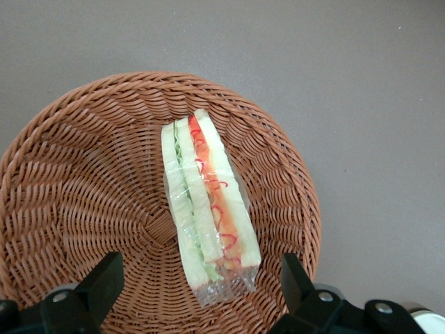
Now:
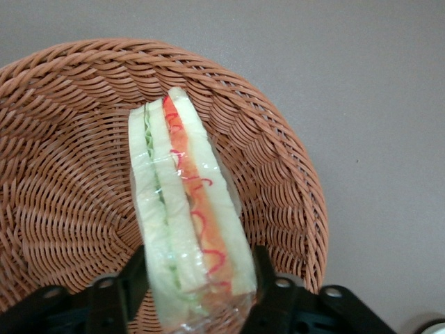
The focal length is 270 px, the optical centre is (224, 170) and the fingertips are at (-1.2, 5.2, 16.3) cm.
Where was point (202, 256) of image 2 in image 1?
[219, 237]
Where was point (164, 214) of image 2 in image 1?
[191, 207]
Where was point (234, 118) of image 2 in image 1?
[246, 134]
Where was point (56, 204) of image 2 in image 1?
[94, 202]
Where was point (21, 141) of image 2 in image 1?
[70, 150]
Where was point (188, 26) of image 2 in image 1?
[208, 58]
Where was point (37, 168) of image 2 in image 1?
[80, 172]
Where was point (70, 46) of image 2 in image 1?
[121, 77]
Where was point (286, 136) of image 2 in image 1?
[288, 149]
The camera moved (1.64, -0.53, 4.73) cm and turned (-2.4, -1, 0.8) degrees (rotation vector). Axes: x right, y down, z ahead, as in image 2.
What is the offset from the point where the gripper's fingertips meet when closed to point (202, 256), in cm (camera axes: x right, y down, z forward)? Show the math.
Match in image 1: (219, 237)
Lens distortion: small
Corrected for the turn = (219, 237) rotated by (2.4, 1, -0.8) degrees = (225, 225)
Parallax in y = 225 - 256 = -31 px
Pixels from centre = 225 - 170 = 55 px
Depth = (focal length * move down - pixels from centre * move ahead) / parallax = (270 * (-0.53) - 55 * 4.73) / (-31) = (-143.1 - 260.15) / (-31) = -403.25 / (-31) = 13.0 cm
Right of the camera = (x - centre x) * depth / focal length = (202 - 224) * 13.0 / 270 = -1.1 cm
Down from the camera = (y - centre y) * depth / focal length = (256 - 170) * 13.0 / 270 = 4.1 cm
From the fingertips = (right, down, depth) - fingertips = (-1.1, 4.1, 13.0) - (-1.2, 5.2, 16.3) = (0.1, -1.1, -3.3) cm
Between the fingers? maybe
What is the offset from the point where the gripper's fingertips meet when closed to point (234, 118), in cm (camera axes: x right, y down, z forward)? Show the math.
Match in image 1: (246, 134)
Lens distortion: small
Corrected for the turn = (246, 134) rotated by (2.4, 1, -0.8) degrees = (250, 122)
Parallax in x = 250 - 234 = 16 px
Pixels from centre = 250 - 224 = 26 px
Depth = (focal length * move right - pixels from centre * move ahead) / parallax = (270 * 1.64 - 26 * 4.73) / 16 = (442.8 - 122.98) / 16 = 319.82 / 16 = 20.0 cm
Right of the camera = (x - centre x) * depth / focal length = (234 - 224) * 20.0 / 270 = 0.7 cm
Down from the camera = (y - centre y) * depth / focal length = (118 - 170) * 20.0 / 270 = -3.9 cm
From the fingertips = (right, down, depth) - fingertips = (0.7, -3.9, 20.0) - (-1.2, 5.2, 16.3) = (1.9, -9.1, 3.7) cm
Between the fingers? no
